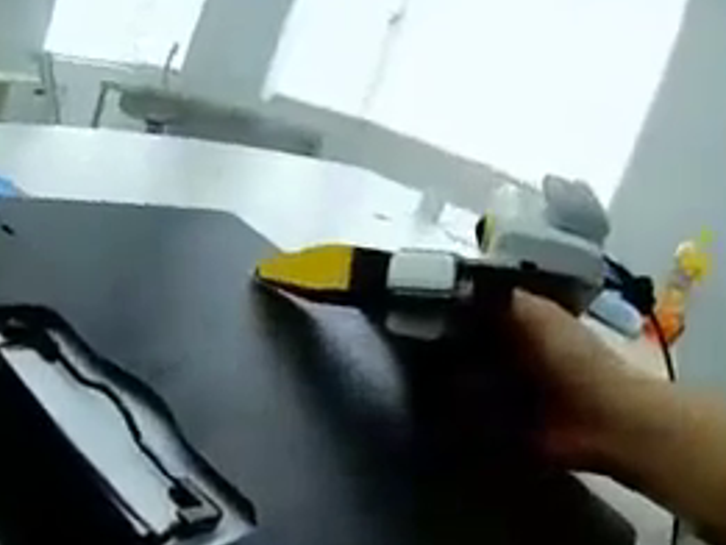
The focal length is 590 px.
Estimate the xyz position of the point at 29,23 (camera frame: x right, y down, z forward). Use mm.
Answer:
(-2683, -2273, 4057)

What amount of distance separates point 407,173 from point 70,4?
314.1cm

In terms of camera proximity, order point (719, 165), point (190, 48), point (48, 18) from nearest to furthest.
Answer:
1. point (719, 165)
2. point (190, 48)
3. point (48, 18)

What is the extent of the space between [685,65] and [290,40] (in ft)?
5.938

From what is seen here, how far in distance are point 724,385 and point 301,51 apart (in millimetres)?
2408

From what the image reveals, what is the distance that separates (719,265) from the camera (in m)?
1.953

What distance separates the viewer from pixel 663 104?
2.029m

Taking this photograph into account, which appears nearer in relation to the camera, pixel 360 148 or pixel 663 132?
pixel 663 132

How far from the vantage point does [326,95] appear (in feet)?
8.995

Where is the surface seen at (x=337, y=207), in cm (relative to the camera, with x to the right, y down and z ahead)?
(-4.1, -10.9, 97.5)

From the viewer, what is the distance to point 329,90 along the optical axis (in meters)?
2.735

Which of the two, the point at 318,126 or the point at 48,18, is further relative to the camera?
the point at 48,18

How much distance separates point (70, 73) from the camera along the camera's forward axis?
3.694 meters

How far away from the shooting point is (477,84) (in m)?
2.395

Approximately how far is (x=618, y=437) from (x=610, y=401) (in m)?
0.019

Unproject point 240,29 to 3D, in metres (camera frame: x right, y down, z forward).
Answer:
(-0.634, -1.346, 2.950)

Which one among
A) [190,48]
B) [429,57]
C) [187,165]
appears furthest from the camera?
[190,48]

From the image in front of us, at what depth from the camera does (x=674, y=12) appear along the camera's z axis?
77.55 inches

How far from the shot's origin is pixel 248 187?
896 millimetres

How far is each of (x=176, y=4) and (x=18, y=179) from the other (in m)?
3.170

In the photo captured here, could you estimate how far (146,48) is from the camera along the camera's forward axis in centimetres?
335.1

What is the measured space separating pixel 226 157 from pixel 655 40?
1796 mm

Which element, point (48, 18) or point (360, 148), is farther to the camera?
point (48, 18)
